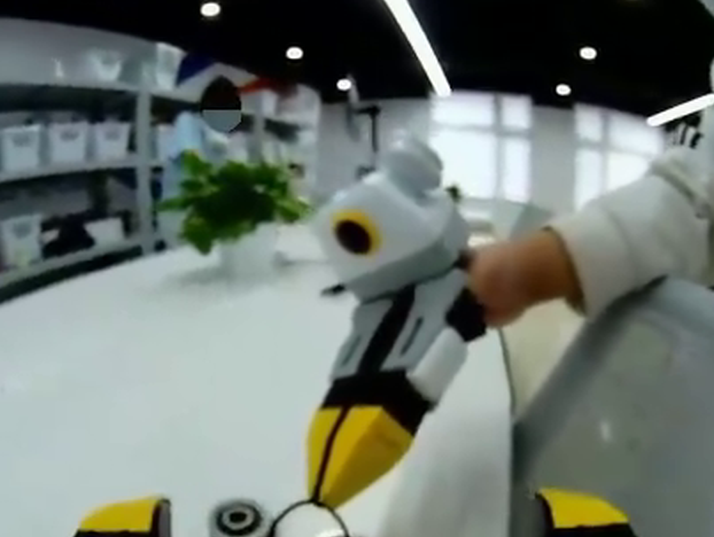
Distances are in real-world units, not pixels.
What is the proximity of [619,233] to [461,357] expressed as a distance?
18.9 cm

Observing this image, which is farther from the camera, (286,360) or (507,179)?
(507,179)

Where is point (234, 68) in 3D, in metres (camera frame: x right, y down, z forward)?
(-1.280, -2.231, 3.544)

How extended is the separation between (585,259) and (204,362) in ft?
1.433

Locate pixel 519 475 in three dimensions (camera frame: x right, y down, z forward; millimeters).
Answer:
(151, 182, 280)

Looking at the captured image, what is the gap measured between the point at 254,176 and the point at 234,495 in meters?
0.747

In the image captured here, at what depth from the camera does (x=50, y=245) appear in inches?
70.29

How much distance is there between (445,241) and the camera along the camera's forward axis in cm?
19.3

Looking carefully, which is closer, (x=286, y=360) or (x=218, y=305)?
(x=286, y=360)

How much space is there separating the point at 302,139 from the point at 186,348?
431.1 centimetres

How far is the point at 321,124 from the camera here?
5.115 meters

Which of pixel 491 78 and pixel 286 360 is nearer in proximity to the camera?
pixel 286 360

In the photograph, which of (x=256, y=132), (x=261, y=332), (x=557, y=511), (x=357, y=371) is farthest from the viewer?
(x=256, y=132)

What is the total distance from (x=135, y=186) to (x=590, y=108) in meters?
5.309

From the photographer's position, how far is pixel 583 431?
252mm

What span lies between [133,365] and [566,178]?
16.786 feet

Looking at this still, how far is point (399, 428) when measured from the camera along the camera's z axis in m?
0.152

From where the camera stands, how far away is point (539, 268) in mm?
254

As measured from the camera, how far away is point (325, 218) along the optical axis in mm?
210

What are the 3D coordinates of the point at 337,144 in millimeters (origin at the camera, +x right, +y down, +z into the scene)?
(-258, -1744, 5071)

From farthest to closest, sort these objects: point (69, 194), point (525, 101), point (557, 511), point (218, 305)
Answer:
1. point (525, 101)
2. point (69, 194)
3. point (218, 305)
4. point (557, 511)

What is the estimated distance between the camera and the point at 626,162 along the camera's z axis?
13.012 ft

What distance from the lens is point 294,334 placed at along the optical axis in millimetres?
545
